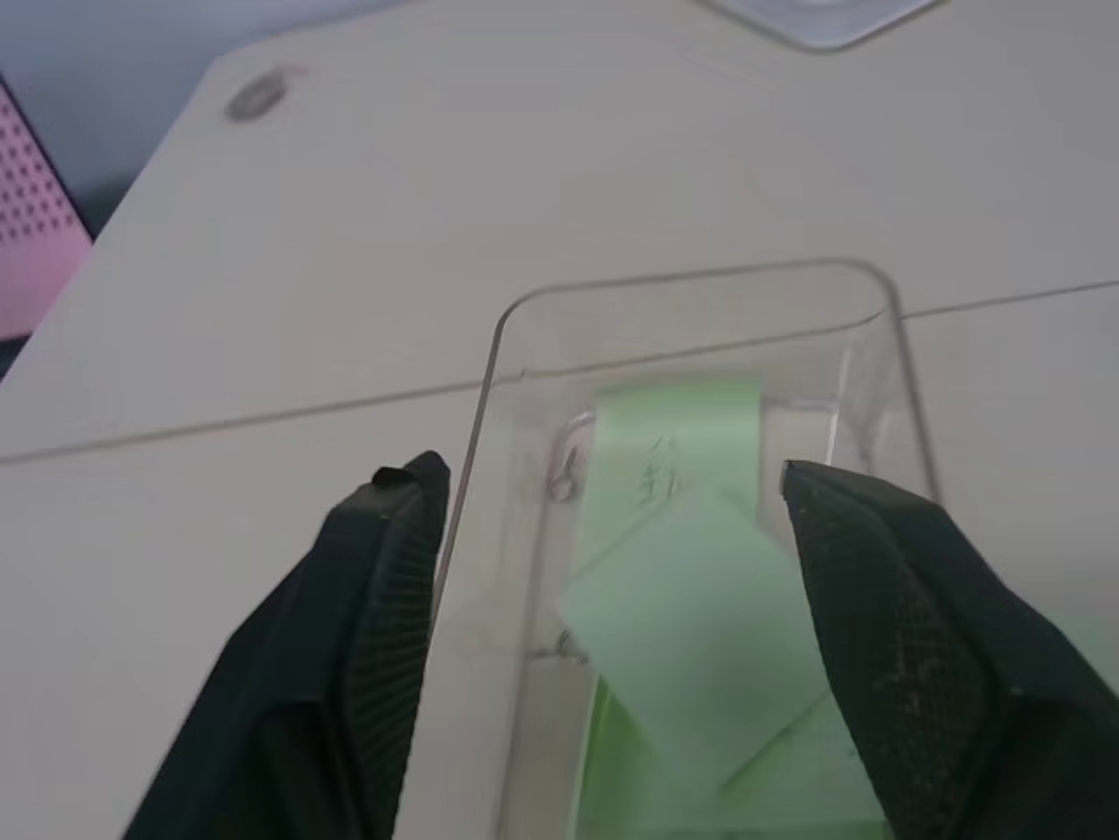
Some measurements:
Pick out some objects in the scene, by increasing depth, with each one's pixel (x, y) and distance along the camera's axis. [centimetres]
green sticky note: [695, 618]; 16.9 cm
green sticky note: [653, 443]; 20.8 cm

